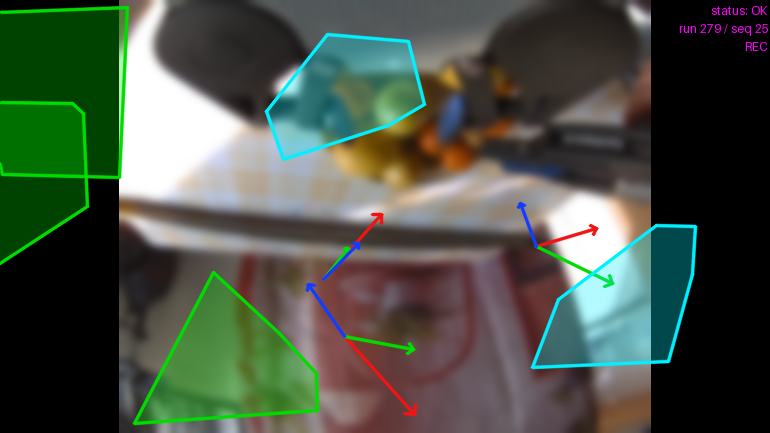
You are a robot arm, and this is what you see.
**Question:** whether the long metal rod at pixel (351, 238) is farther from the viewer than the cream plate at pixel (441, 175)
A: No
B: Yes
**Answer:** B

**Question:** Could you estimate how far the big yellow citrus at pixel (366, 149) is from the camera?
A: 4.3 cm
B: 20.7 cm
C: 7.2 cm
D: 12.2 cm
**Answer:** B

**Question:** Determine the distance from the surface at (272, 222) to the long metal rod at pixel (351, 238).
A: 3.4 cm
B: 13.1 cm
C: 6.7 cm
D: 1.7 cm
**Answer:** B

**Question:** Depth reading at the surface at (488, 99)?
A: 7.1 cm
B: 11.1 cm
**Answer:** A

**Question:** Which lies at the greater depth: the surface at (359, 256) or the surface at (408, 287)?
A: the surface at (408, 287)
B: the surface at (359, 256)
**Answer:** A

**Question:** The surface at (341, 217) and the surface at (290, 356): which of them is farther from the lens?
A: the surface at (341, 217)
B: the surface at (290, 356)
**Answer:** B

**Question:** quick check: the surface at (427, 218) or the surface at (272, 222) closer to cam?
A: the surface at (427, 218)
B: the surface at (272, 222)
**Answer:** B

